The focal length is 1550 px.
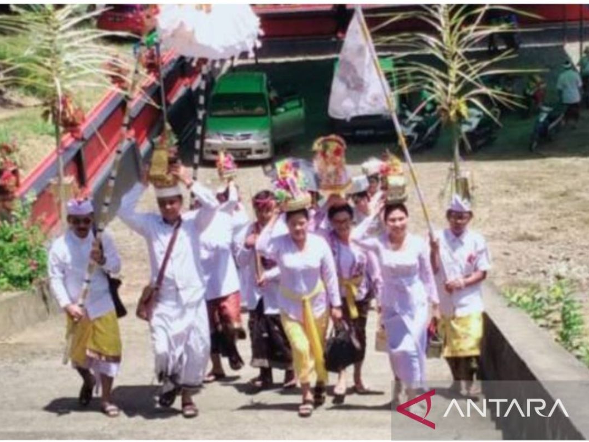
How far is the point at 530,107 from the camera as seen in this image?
3216cm

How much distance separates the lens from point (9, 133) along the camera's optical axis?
2129 cm

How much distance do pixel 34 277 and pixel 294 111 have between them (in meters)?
15.8

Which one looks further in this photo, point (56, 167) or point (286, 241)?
point (56, 167)

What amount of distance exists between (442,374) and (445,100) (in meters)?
2.14

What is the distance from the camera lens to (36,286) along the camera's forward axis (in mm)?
15842

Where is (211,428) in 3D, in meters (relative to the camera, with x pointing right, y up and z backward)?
(-0.53, -1.33, -9.94)

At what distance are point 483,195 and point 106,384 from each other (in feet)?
51.5

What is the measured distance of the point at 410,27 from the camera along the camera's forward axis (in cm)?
3930

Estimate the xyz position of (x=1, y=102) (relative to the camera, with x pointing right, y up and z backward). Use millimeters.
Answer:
(-4895, 1978, -25781)

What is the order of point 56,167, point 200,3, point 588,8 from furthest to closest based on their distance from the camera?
1. point 588,8
2. point 56,167
3. point 200,3

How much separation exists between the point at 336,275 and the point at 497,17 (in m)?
26.5

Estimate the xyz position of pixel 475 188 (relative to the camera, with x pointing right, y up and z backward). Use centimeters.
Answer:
(301, 54, -2571)

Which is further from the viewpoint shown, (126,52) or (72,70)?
(126,52)

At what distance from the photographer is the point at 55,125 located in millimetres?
15976

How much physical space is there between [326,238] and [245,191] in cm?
1609

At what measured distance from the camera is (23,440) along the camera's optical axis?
9.54 m

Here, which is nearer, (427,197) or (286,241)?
(286,241)

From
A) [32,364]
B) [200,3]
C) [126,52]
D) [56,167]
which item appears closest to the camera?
[200,3]

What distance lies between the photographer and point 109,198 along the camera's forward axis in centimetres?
1027

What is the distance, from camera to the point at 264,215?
37.2 feet

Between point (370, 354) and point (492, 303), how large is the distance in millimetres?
1727

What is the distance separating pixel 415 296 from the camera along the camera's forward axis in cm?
1022
